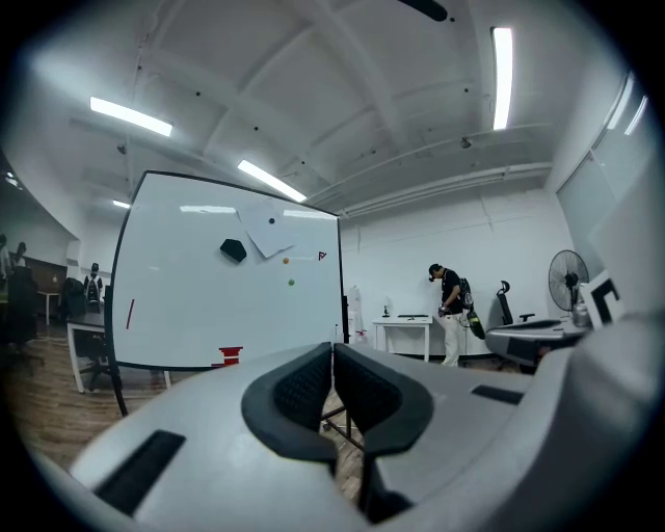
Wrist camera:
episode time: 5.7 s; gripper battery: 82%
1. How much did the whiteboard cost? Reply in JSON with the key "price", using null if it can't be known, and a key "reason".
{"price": null, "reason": "The photo doesn't show what the whiteboard cost."}
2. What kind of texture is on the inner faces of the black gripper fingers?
The inner faces of the fingers have a fine, bumpy textured pattern.
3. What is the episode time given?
The episode time given is 5.7 s.
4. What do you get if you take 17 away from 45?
Taking 17 away from 45 leaves 28.
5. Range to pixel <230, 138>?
~201 centimetres.
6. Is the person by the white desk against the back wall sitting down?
No, that person is standing.
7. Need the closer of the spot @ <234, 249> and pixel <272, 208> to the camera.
The spot @ <234, 249>.
